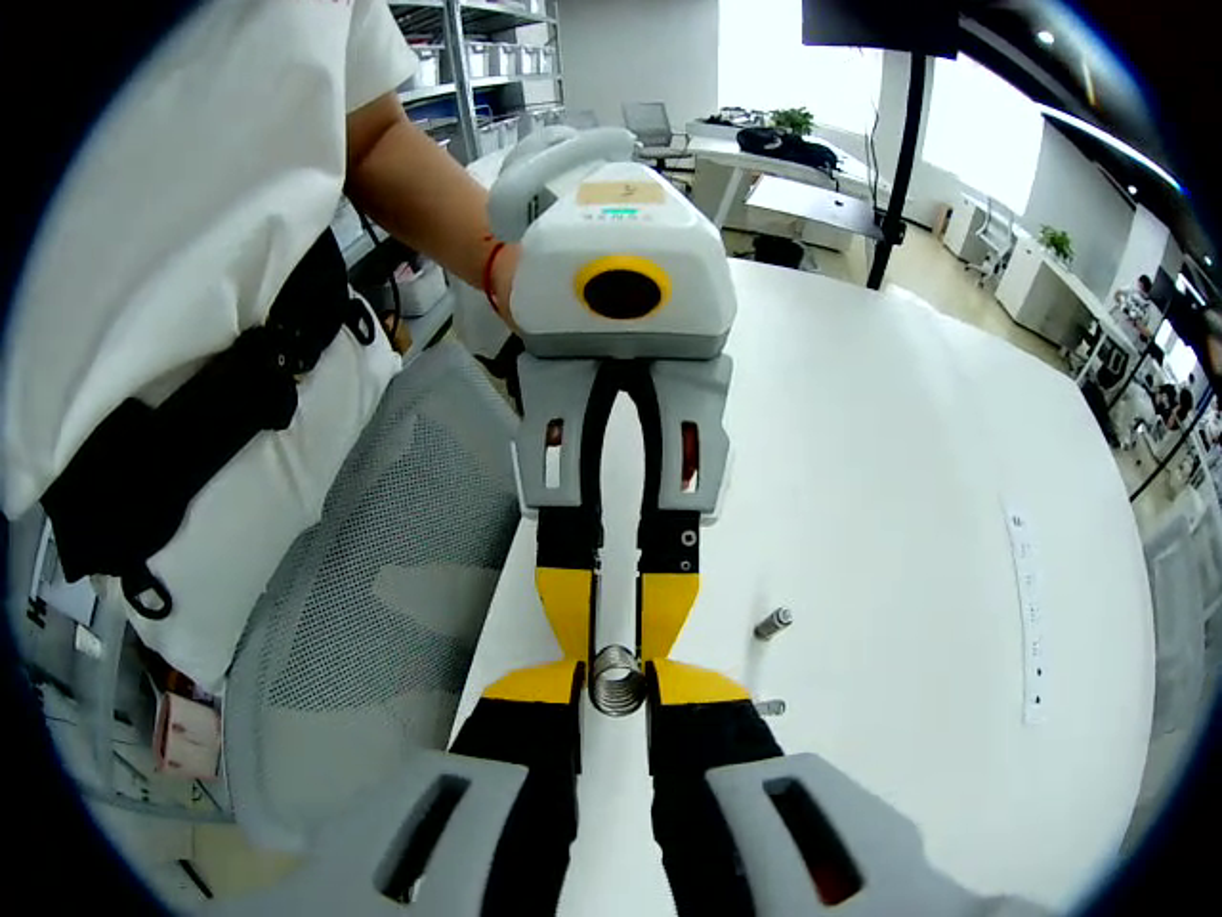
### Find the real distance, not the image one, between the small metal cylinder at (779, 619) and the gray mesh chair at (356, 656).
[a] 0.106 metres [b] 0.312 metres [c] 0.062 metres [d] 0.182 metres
b

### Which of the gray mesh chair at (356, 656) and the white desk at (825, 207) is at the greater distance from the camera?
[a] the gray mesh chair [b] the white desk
b

